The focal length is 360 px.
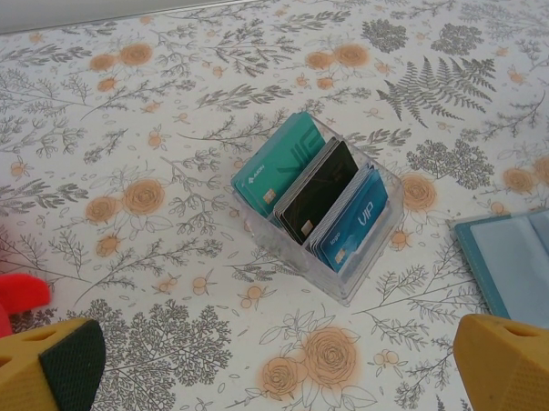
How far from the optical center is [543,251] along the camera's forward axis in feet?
1.027

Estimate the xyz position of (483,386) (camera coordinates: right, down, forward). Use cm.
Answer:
(4.9, 4.2, 8.3)

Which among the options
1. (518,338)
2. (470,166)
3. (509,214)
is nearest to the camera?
(518,338)

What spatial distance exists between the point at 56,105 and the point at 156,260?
0.228 meters

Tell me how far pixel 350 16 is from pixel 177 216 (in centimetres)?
34.6

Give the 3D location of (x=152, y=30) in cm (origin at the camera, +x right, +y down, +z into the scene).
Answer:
(-15.7, -22.5, 45.3)

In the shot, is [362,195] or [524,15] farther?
[524,15]

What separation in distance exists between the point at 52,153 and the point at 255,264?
245 millimetres

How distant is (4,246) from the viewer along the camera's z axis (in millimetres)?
320

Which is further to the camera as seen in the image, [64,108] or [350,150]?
[64,108]

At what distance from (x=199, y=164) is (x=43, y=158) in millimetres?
164

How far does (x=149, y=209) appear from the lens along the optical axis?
13.32 inches

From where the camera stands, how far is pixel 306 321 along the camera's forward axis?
293 mm

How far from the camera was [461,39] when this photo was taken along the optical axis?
17.58 inches

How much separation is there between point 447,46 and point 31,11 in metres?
0.558

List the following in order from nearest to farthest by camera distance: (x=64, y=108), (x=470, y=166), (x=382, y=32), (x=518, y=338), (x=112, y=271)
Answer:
1. (x=518, y=338)
2. (x=112, y=271)
3. (x=470, y=166)
4. (x=64, y=108)
5. (x=382, y=32)

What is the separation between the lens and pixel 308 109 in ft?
1.292

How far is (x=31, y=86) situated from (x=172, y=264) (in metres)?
0.288

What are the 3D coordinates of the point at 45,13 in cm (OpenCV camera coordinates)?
(-32.1, -27.0, 49.1)

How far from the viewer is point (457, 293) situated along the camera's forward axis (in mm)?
303

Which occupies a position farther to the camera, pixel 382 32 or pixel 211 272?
pixel 382 32

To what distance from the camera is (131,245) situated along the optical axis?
321 millimetres

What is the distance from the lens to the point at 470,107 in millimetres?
396
